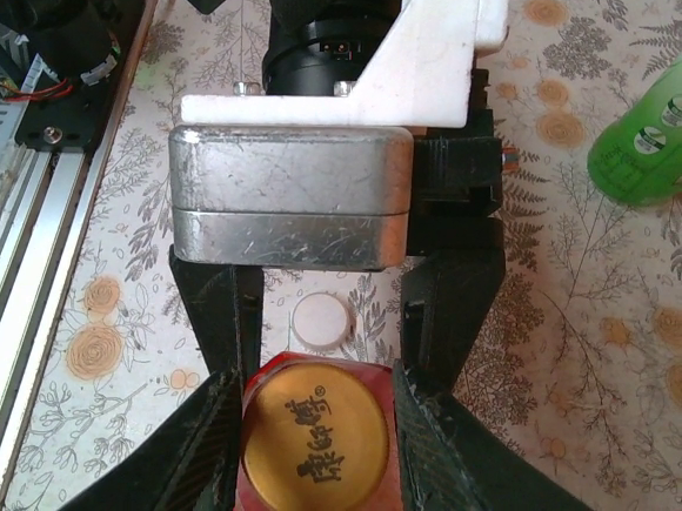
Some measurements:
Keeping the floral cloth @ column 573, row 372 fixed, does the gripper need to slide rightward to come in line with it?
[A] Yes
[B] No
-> A
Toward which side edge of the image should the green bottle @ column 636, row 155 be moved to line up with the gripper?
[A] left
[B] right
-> A
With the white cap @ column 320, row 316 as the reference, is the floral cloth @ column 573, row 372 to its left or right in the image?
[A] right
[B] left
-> A
